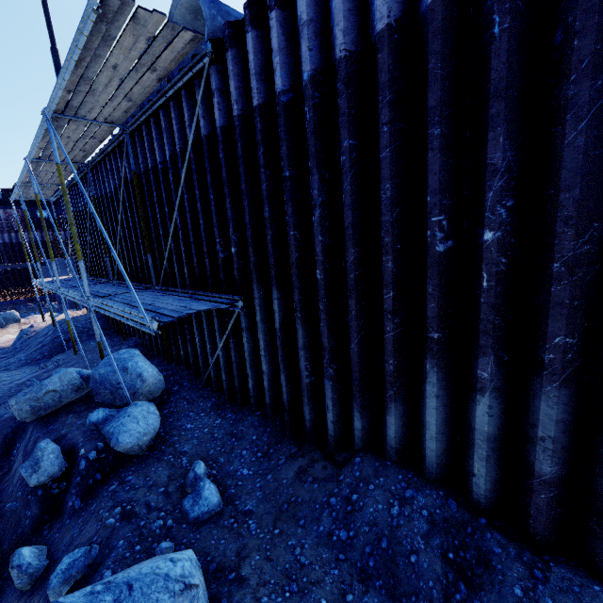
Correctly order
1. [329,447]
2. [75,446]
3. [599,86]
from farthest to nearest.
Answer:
[75,446], [329,447], [599,86]

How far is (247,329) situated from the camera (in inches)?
223

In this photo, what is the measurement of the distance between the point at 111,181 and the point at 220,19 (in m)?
5.64

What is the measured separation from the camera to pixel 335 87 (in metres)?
3.48

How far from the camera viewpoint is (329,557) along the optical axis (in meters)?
3.25

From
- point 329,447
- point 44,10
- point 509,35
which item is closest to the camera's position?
point 509,35

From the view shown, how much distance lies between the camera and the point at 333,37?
11.1 feet

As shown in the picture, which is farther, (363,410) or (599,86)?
(363,410)

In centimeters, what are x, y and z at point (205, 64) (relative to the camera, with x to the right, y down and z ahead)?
(-151, -374, 476)

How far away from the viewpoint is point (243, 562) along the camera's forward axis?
11.1ft

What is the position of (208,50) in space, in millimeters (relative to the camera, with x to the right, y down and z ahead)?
(-1412, -3819, 4586)

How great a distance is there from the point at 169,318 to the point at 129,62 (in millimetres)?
4223

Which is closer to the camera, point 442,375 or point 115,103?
point 442,375

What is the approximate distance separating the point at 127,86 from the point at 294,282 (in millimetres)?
4913

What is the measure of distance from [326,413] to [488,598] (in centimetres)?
252

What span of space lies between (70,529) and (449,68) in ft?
24.6

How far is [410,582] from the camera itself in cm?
292

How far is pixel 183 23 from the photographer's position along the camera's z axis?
635cm

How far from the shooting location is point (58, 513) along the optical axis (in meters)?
4.93

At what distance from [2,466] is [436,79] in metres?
9.54

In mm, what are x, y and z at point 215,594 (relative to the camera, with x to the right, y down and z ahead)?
(-896, 3040, 3133)

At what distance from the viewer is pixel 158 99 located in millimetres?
6141

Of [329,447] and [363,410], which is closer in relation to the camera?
[363,410]
